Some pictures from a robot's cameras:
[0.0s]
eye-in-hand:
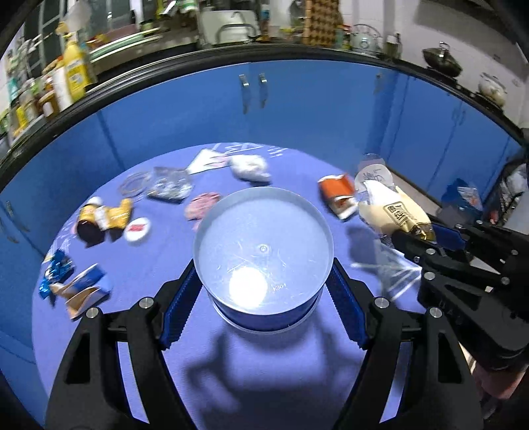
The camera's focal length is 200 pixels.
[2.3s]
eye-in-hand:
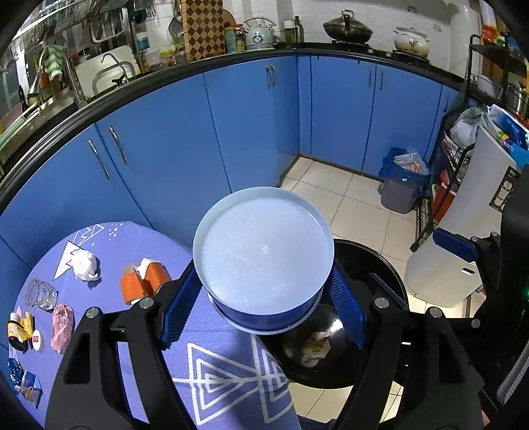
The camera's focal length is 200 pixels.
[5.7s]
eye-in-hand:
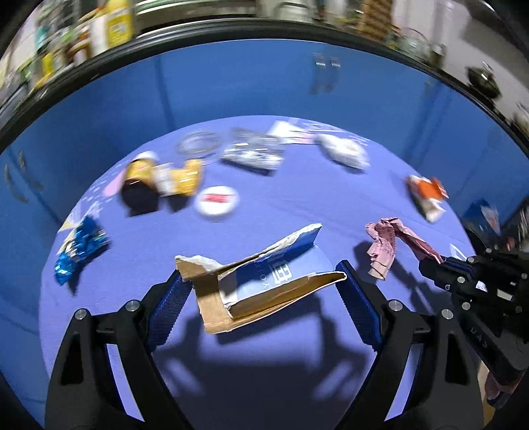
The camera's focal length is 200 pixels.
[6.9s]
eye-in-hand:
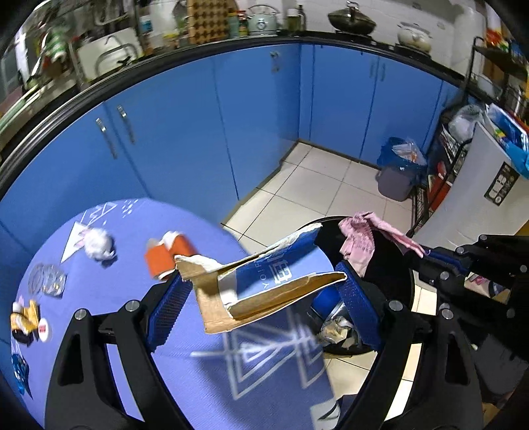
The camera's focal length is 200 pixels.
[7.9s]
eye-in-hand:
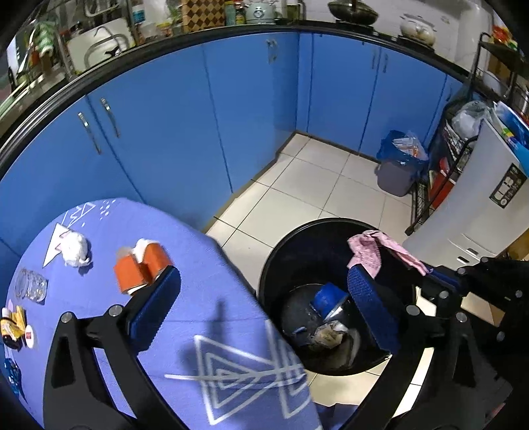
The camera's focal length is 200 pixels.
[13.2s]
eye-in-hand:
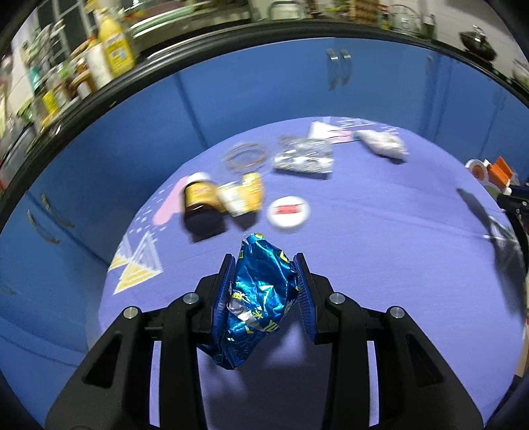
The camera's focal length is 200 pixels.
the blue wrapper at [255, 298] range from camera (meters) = 0.09
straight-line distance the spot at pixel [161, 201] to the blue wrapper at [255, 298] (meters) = 0.23
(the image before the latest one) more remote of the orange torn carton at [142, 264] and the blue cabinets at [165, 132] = blue cabinets
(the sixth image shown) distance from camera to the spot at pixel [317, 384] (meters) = 0.11
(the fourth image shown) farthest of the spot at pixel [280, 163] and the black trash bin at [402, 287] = spot at pixel [280, 163]
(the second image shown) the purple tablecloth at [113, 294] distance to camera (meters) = 0.19
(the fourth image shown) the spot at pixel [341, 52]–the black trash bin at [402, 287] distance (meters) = 1.14
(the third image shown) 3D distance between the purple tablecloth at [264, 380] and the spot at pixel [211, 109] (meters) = 0.44
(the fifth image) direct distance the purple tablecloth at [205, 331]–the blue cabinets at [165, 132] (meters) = 0.54
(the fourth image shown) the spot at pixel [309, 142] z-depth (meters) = 1.39
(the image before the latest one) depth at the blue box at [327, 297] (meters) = 0.39
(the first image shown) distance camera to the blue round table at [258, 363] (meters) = 0.14
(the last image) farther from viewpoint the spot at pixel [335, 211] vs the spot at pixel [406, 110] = spot at pixel [406, 110]
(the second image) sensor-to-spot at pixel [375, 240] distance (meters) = 0.90
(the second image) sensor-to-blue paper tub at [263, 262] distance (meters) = 0.09
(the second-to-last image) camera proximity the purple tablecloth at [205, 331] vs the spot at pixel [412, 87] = purple tablecloth at [205, 331]
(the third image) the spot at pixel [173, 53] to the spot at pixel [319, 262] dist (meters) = 0.38
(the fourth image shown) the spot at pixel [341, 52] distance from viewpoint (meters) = 0.79
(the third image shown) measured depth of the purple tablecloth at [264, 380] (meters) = 0.11
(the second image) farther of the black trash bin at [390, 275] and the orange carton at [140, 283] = black trash bin
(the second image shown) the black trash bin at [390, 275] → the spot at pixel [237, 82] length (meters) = 0.76
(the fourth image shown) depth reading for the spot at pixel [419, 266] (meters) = 0.12
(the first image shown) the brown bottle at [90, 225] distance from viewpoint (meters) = 0.20
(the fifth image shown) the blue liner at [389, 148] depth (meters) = 0.88
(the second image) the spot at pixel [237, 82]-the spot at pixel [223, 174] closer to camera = spot at pixel [237, 82]
